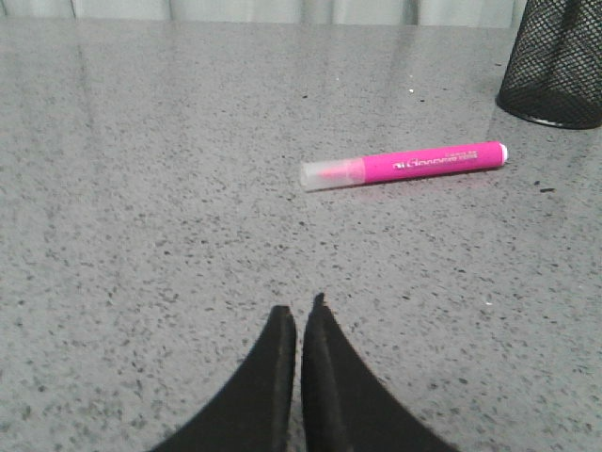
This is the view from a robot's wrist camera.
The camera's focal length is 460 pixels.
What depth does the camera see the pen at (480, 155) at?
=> Around 11.0 inches
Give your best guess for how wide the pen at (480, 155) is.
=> Around 0.6 inches
